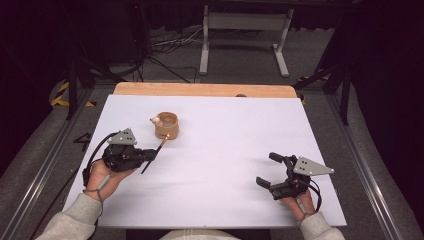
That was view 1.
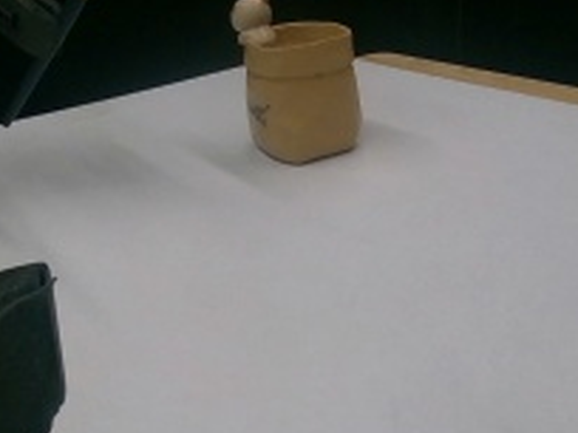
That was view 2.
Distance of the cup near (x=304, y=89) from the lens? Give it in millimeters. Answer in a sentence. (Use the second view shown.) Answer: The depth is 389 mm.
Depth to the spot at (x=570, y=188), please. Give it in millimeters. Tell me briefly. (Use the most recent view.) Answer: 340 mm.
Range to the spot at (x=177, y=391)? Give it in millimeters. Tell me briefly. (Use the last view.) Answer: Maybe 225 mm.
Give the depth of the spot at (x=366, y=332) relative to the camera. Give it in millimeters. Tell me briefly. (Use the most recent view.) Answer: 245 mm.
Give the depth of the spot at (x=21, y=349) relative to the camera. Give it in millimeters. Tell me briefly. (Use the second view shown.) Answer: Around 75 mm.
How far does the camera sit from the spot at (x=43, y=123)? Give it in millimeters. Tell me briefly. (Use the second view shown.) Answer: Depth: 556 mm.
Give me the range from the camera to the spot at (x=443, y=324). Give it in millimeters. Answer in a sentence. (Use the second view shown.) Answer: The depth is 244 mm.
